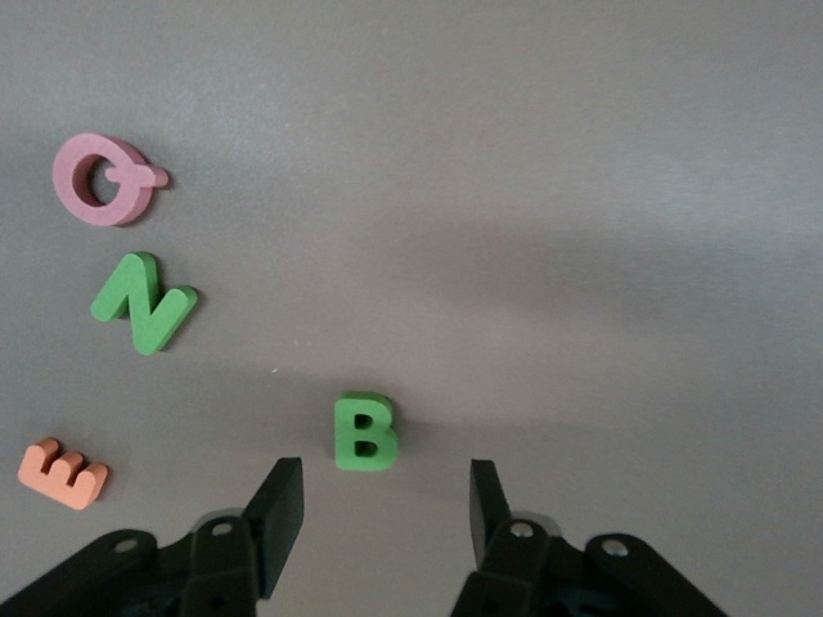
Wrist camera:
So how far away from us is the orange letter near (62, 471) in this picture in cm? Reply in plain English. From the lens, the orange letter near (62, 471) is about 20.8 cm away.
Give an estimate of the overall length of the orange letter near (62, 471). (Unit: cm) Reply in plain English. Measured end to end, the orange letter near (62, 471) is approximately 3.5 cm.
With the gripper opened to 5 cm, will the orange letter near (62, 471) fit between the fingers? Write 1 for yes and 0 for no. 1
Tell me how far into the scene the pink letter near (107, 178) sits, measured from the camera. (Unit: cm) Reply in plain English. From the viewpoint of this photo, the pink letter near (107, 178) is 17.9 cm away.
